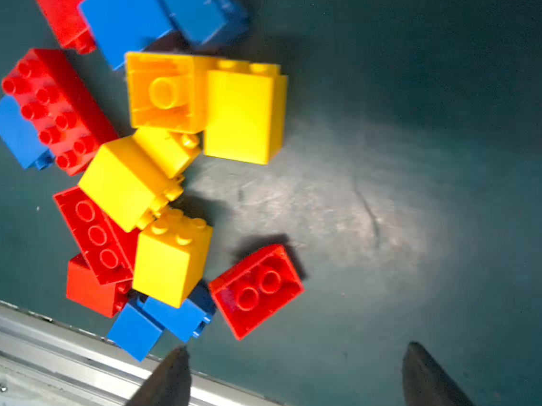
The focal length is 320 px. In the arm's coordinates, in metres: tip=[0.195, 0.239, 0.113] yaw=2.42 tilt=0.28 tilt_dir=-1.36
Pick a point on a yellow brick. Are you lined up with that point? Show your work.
Yellow brick: at (174, 243)
Going straight down, the gripper lands at: (324, 222)
Offset right in the picture ~ -0.083 m
Offset up in the picture ~ -0.008 m
Picture right, in the arm's axes = (cos(yaw), sin(yaw)) = (cos(2.42), sin(2.42)) = (-0.751, 0.661)
Picture up, in the arm's axes = (-sin(yaw), cos(yaw)) = (-0.661, -0.751)
Move = offset right * picture right + offset up * picture up = -0.083 * (-0.751, 0.661) + (-0.008) * (-0.661, -0.751) = (0.068, -0.049) m
New position = tip + move = (0.195, 0.239) + (0.068, -0.049) = (0.263, 0.190) m
Distance to move = sqrt(0.068**2 + (-0.049)**2) = 0.084 m
Lined up (within 0.02 m)? 0.084 >= 0.02, so no
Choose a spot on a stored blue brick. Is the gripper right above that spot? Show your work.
Stored blue brick: at (123, 13)
Going straight down, the gripper lands at: (324, 222)
Offset right in the picture ~ -0.093 m
Offset up in the picture ~ 0.104 m
Picture right, in the arm's axes = (cos(yaw), sin(yaw)) = (cos(2.42), sin(2.42)) = (-0.751, 0.661)
Picture up, in the arm's axes = (-sin(yaw), cos(yaw)) = (-0.661, -0.751)
Move = offset right * picture right + offset up * picture up = -0.093 * (-0.751, 0.661) + 0.104 * (-0.661, -0.751) = (0.001, -0.140) m
New position = tip + move = (0.195, 0.239) + (0.001, -0.140) = (0.196, 0.099) m
Distance to move = sqrt(0.001**2 + (-0.140)**2) = 0.140 m
Lined up (within 0.02 m)? 0.140 >= 0.02, so no
